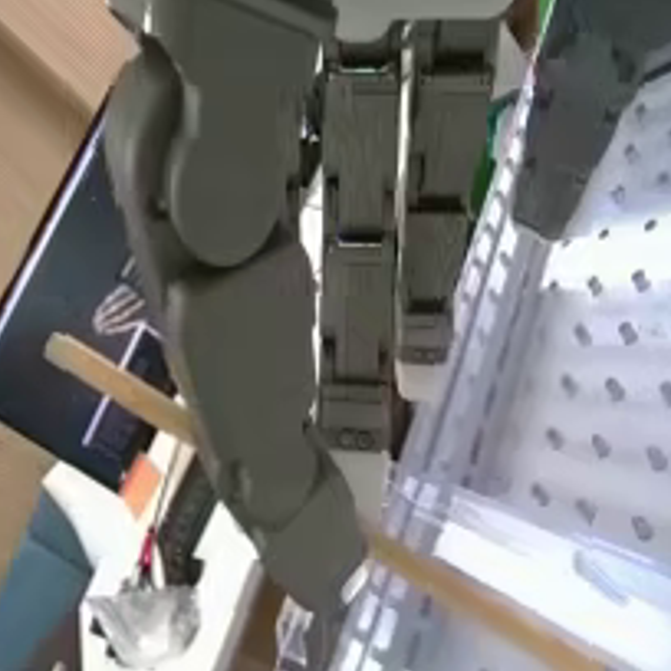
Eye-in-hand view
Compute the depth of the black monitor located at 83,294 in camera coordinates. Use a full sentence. The black monitor located at 83,294 lies at roughly 0.832 meters from the camera.
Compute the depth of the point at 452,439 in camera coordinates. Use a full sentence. The point at 452,439 lies at roughly 0.299 meters from the camera.
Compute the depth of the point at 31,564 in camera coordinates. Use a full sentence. The point at 31,564 lies at roughly 2.050 meters from the camera.
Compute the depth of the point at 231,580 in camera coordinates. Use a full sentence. The point at 231,580 lies at roughly 0.577 meters from the camera.
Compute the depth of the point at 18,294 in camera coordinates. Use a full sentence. The point at 18,294 lies at roughly 0.799 meters from the camera.
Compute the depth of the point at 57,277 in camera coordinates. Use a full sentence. The point at 57,277 lies at roughly 0.818 meters from the camera.
